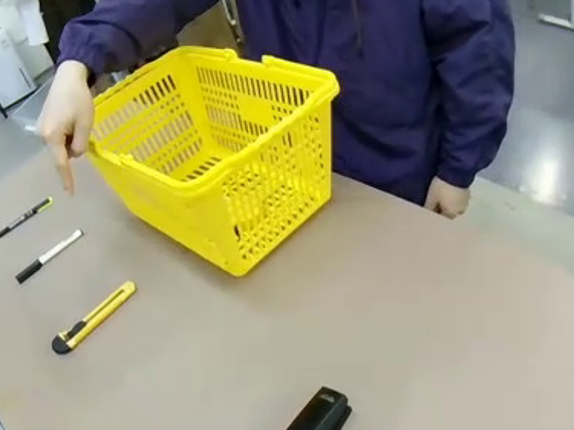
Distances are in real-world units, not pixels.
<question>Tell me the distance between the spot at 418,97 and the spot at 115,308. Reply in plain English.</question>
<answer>Around 513 millimetres, point to point.</answer>
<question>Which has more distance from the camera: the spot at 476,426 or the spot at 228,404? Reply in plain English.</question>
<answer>The spot at 228,404.</answer>
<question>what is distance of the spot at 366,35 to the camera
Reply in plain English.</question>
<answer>It's about 705 millimetres away.</answer>
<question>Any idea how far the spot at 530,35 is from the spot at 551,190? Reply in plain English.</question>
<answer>~1411 millimetres</answer>
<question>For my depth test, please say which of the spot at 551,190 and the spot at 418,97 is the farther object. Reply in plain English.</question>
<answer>I think the spot at 551,190.</answer>
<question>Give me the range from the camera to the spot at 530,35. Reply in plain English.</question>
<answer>Depth: 2958 millimetres.</answer>
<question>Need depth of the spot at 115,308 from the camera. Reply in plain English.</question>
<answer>Depth: 730 millimetres.</answer>
